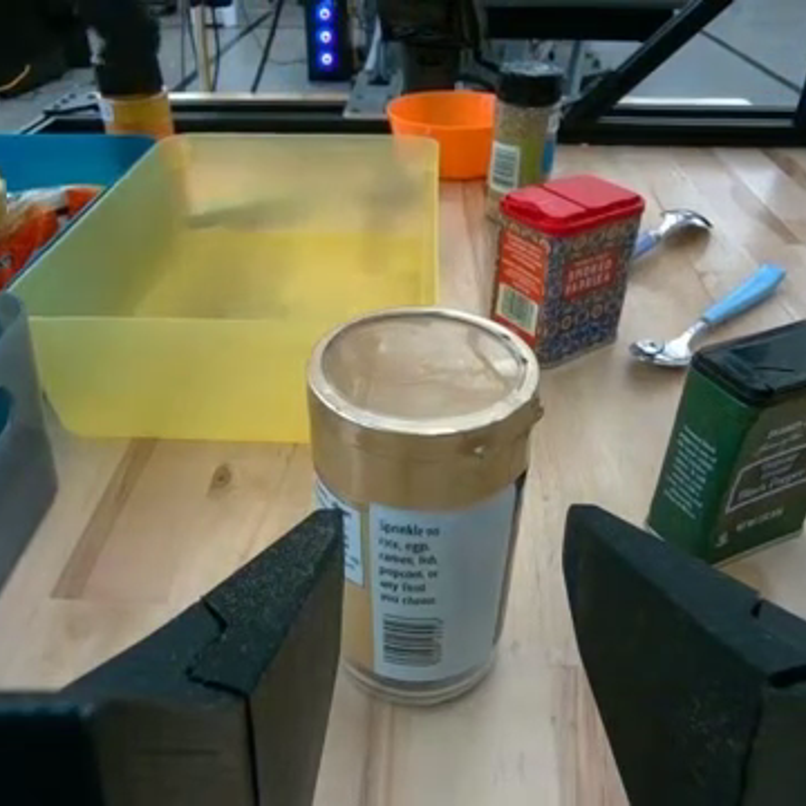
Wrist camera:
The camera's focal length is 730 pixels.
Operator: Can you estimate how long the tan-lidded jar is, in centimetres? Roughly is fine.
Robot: ~12 centimetres.
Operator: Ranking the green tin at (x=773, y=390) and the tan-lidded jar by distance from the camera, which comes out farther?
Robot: The green tin.
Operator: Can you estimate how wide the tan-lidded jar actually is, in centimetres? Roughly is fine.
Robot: ~5 centimetres.
